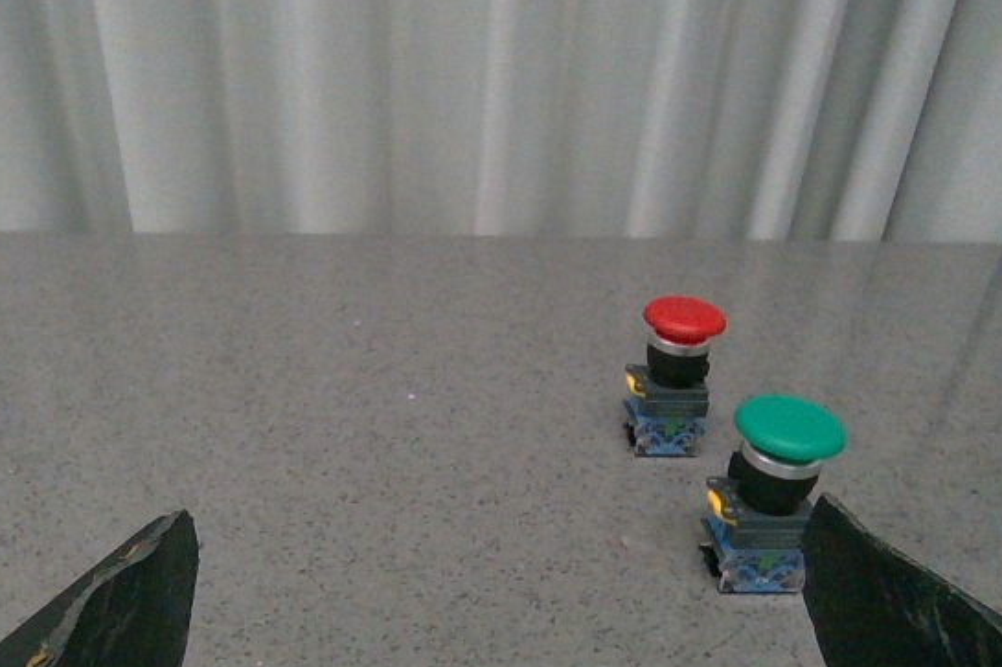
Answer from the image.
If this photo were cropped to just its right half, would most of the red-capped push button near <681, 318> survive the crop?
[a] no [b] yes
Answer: [b] yes
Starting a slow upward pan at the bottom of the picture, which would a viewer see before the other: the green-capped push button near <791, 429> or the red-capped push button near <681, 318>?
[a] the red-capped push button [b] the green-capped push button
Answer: [b] the green-capped push button
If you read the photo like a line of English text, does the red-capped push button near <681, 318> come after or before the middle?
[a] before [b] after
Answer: [b] after
